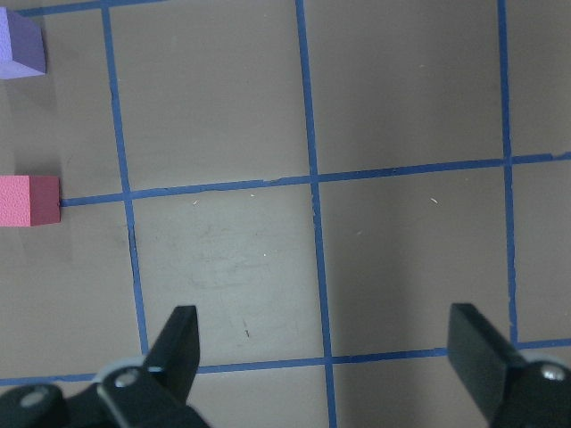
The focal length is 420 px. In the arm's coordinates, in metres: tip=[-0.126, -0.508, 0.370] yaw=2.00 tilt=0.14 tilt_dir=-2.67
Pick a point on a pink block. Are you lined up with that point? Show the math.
Pink block: at (28, 196)
Going straight down, the gripper lands at: (311, 224)
Gap right in the picture ≈ -0.322 m
Gap up in the picture ≈ 0.041 m
Picture right, in the arm's axes = (cos(yaw), sin(yaw)) = (cos(2.00), sin(2.00)) = (-0.416, 0.909)
Picture up, in the arm's axes = (-sin(yaw), cos(yaw)) = (-0.909, -0.416)
Move = gap right × picture right + gap up × picture up = -0.322 × (-0.416, 0.909) + 0.041 × (-0.909, -0.416) = (0.097, -0.310) m
Goal = tip + move = (-0.126, -0.508) + (0.097, -0.310) = (-0.029, -0.818) m
Length of the move = √(0.097² + (-0.310)²) = 0.325 m
Lined up (within 0.02 m)? 0.325 ≥ 0.02, so no
